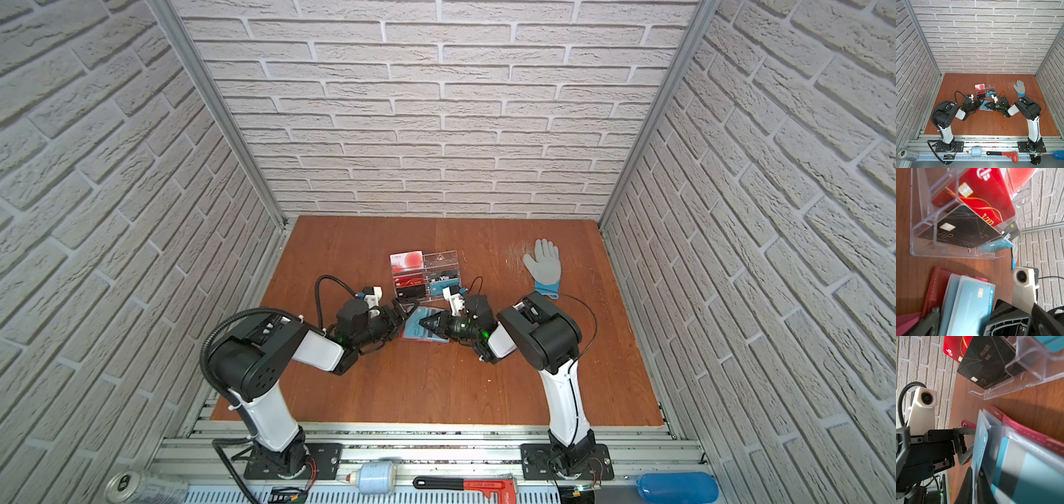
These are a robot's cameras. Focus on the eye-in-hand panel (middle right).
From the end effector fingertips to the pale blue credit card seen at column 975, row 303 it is 13 millimeters.
